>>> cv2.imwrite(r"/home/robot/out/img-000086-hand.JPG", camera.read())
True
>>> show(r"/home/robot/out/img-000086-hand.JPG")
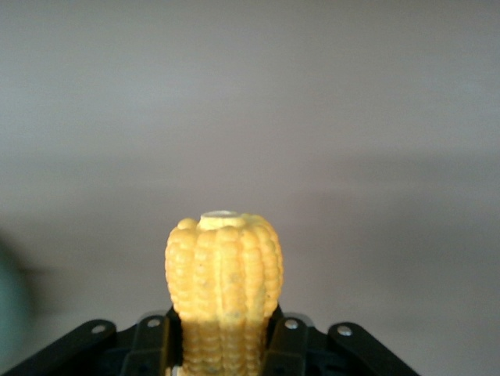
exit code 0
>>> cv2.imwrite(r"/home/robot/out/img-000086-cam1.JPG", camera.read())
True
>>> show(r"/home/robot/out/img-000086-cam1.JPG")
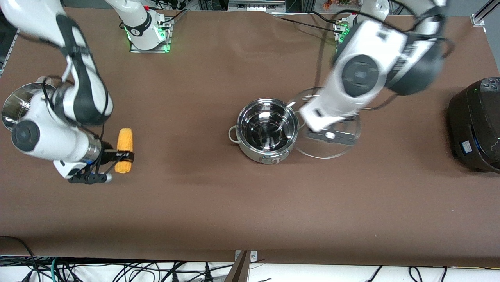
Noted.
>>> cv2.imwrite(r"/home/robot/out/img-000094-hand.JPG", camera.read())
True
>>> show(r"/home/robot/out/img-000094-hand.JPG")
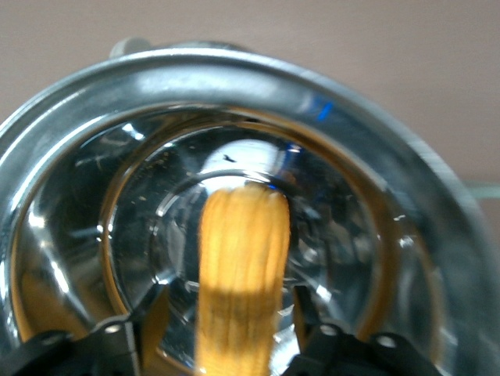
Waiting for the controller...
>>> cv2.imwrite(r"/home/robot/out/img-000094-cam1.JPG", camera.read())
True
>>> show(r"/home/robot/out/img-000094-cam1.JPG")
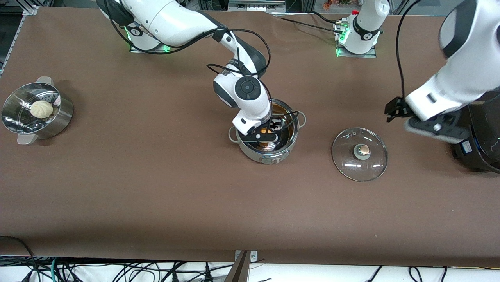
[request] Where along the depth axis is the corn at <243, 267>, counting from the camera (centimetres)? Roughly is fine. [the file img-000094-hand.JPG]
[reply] 16
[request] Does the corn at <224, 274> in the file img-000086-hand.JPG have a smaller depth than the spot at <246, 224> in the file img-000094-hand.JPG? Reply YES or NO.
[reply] YES
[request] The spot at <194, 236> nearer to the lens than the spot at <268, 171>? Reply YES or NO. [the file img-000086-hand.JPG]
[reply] YES
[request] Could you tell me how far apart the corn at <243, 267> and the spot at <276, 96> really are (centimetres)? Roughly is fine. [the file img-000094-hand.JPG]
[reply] 9
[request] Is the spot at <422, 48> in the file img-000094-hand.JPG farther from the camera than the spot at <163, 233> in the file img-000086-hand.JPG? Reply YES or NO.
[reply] NO
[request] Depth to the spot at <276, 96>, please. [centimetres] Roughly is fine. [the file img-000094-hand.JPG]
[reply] 12
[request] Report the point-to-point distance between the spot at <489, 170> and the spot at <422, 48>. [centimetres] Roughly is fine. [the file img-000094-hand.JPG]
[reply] 10
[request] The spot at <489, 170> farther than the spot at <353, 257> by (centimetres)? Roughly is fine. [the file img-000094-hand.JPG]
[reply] 4
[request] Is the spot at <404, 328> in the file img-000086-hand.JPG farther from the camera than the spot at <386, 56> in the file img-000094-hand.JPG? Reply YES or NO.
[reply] YES
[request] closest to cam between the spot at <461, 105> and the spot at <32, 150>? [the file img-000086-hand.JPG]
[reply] spot at <461, 105>
